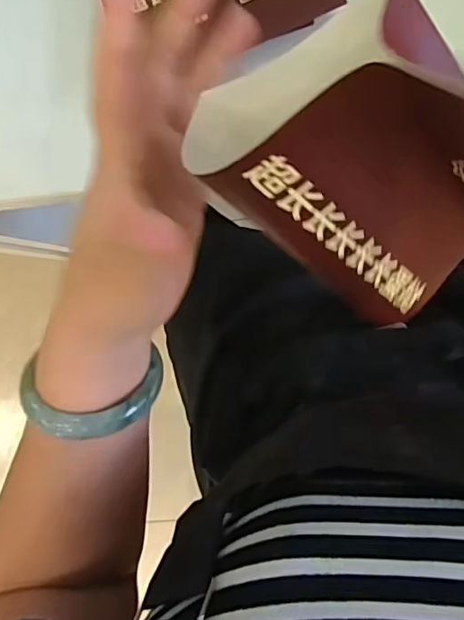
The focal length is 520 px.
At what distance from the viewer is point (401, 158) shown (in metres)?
0.175

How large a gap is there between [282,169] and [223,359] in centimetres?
40.4

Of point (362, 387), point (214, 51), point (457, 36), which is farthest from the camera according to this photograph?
point (362, 387)

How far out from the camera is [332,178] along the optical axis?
0.174m

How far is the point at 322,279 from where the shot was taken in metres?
0.237

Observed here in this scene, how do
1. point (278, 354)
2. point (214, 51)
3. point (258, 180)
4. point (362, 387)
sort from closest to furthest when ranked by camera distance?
point (258, 180), point (214, 51), point (362, 387), point (278, 354)

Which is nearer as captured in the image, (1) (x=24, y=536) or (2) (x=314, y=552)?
(2) (x=314, y=552)

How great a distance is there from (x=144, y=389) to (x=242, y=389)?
0.867 ft

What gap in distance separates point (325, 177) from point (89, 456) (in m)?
0.221

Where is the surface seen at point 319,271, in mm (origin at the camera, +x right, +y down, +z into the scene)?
(41, -19, 234)

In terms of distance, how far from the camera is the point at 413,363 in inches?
18.13

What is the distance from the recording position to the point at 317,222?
7.39 inches

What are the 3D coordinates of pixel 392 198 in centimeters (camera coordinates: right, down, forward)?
(6.4, -4.4, 19.3)

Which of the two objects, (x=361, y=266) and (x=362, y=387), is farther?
(x=362, y=387)

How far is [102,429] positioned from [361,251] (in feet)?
0.514

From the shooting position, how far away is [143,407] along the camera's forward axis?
286 mm

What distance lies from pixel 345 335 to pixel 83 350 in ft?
0.900

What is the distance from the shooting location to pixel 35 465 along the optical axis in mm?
312

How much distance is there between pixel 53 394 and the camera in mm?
271

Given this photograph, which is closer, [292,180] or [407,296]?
[292,180]

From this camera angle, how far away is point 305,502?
0.252 m

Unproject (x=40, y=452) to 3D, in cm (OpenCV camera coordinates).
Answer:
(-10.0, 7.2, 30.8)

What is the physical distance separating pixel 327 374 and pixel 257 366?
9.5 centimetres
